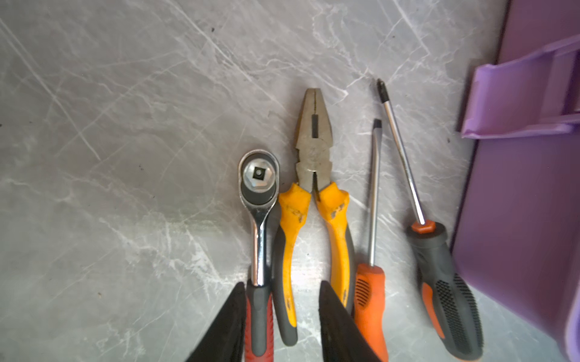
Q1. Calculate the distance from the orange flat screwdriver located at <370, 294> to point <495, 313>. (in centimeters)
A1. approx 13.5 cm

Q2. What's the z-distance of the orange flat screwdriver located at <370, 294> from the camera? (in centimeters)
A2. That's 13.7 cm.

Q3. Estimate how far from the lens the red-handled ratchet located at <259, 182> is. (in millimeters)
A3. Looks like 127 mm.

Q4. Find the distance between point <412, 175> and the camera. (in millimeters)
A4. Approximately 156 mm.

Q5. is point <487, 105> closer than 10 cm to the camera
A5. no

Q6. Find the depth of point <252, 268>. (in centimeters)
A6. It's about 13.5 cm away.

